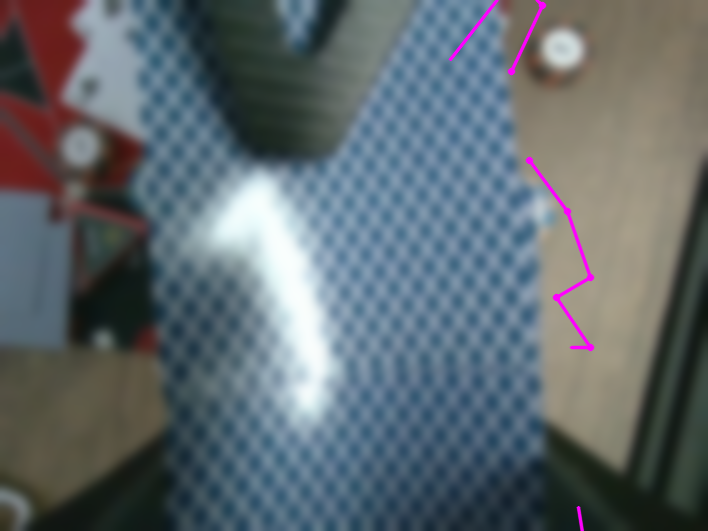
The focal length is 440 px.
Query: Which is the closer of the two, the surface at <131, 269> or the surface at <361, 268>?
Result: The surface at <361, 268>
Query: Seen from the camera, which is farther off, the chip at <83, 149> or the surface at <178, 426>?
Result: The chip at <83, 149>
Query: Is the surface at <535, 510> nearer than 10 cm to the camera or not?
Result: Yes
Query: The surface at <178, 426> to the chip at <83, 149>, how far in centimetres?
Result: 29.2 cm
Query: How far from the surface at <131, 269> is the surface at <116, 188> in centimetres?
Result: 5.8 cm
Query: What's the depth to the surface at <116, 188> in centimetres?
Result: 29.9 cm
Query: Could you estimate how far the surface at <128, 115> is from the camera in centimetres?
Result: 30.1 cm
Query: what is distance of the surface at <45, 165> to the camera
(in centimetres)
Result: 30.4 cm
